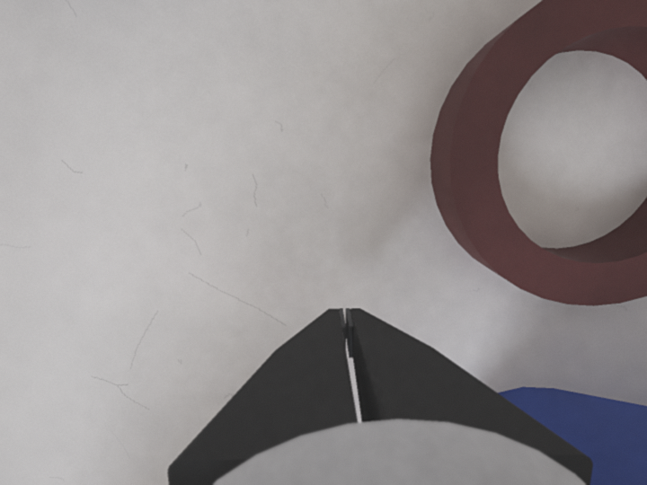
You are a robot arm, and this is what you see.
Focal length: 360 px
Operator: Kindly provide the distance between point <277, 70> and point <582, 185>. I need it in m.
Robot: Around 0.130 m, point to point.
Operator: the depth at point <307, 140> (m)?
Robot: It's 0.143 m away.
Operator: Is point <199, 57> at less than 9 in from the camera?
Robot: Yes.
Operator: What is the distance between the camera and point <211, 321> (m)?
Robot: Its depth is about 0.159 m.
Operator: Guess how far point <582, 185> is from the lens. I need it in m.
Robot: It's about 0.145 m away.
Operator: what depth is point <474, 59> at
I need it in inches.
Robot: Depth: 5.0 in.
